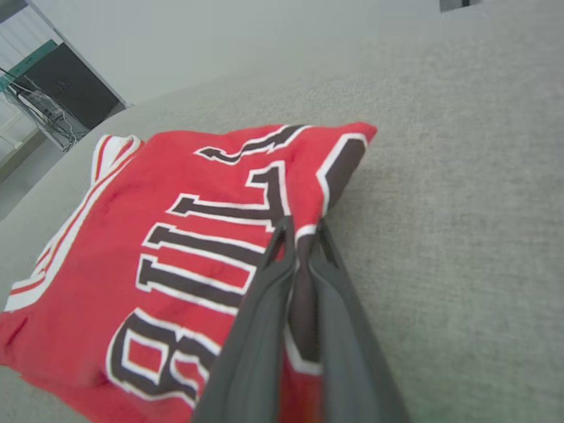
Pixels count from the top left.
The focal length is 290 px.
> Looking at this photo, what's the depth of point (527, 87)?
Maybe 13.5 cm.
> Let me know the depth of point (73, 355).
Roughly 13.4 cm from the viewpoint.
> Need the closer of point (430, 111) and point (562, 184) to the camera.
Point (562, 184) is closer to the camera.
> Determine whether point (426, 304) is located at a distance greater than 4 cm from the camera. Write 1 for yes and 0 for no.
1
